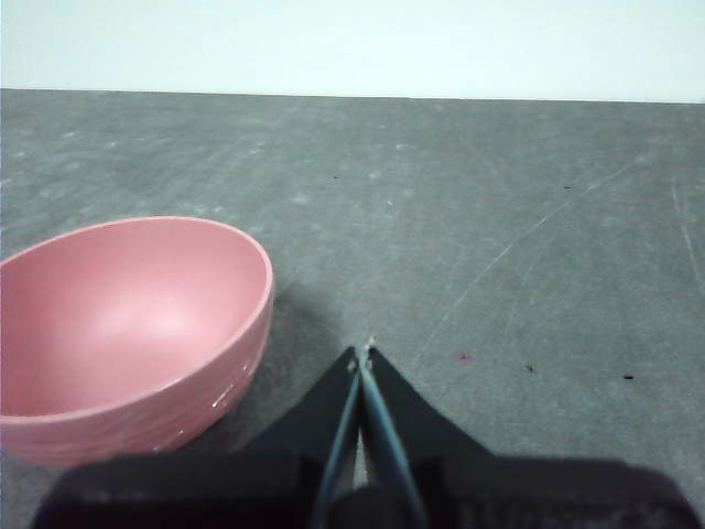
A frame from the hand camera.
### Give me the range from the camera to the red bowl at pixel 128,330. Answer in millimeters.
~293 millimeters.

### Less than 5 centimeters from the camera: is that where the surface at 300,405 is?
No.

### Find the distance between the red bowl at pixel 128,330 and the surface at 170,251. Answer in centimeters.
~5.2 centimeters.

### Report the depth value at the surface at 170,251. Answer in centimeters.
~29.4 centimeters.

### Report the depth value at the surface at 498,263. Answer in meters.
~0.373 meters.

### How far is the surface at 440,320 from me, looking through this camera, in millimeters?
~323 millimeters.

